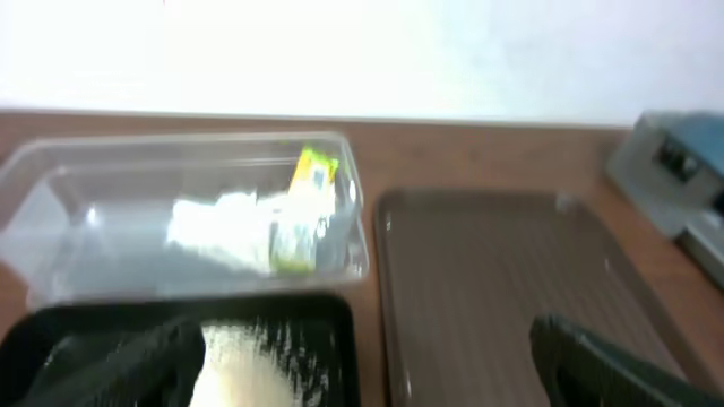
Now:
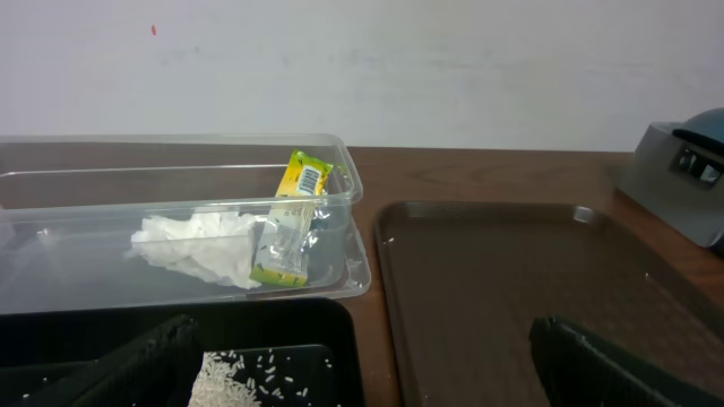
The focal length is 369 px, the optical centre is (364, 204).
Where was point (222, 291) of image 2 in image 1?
[246, 275]
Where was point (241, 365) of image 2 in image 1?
[265, 337]
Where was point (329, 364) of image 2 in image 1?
[333, 340]
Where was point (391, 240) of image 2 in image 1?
[389, 224]
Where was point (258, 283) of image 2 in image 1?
[275, 269]
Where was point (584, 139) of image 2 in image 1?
[583, 115]
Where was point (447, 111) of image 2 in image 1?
[450, 87]
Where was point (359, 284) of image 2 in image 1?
[358, 267]
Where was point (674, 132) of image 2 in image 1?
[662, 130]
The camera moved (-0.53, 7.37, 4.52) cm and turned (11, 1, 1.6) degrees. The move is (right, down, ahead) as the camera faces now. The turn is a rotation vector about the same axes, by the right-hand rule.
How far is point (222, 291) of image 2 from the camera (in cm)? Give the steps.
In image 1: (246, 275)
Lens distortion: small
Without the rotation = (246, 275) rotated by (-11, -1, -1.6) degrees = (235, 357)
Disparity in y = 357 - 291 = 66 px
Pixels from centre = 357 - 204 = 153 px
Depth = (focal length · move down - pixels from centre · move ahead) / disparity = (369 · 7.37 - 153 · 4.52) / 66 = (2719.53 - 691.56) / 66 = 2027.97 / 66 = 30.7 cm
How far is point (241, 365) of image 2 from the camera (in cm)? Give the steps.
In image 1: (265, 337)
Lens distortion: small
Without the rotation = (265, 337) rotated by (-11, -1, -1.6) degrees = (253, 428)
Disparity in y = 428 - 365 = 63 px
Pixels from centre = 428 - 204 = 224 px
Depth = (focal length · move down - pixels from centre · move ahead) / disparity = (369 · 7.37 - 224 · 4.52) / 63 = (2719.53 - 1012.48) / 63 = 1707.05 / 63 = 27.1 cm
